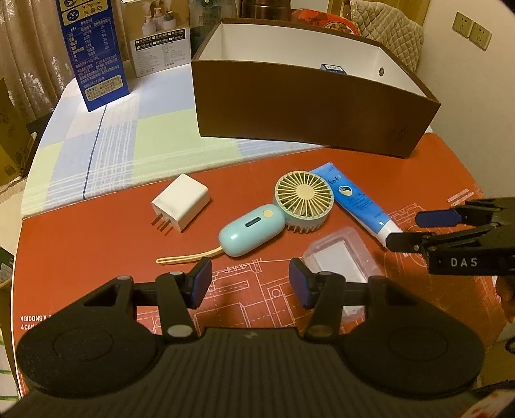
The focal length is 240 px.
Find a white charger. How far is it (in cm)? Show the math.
Location: (180, 202)
Edges: (163, 220), (198, 182)
Size in the image = √((198 − 163)² + (220 − 182)²) = 52 px
Physical size ≈ 5.6 cm
Distance = focal length × physical size / size in the image = 240 × 5.6 / 52 = 25.8 cm
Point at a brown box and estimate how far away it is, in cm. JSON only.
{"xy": [309, 109], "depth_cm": 28.0}
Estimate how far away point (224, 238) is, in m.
0.22
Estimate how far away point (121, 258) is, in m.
0.22
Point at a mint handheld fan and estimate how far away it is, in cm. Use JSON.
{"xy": [283, 209], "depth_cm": 23.4}
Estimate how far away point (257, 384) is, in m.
0.04
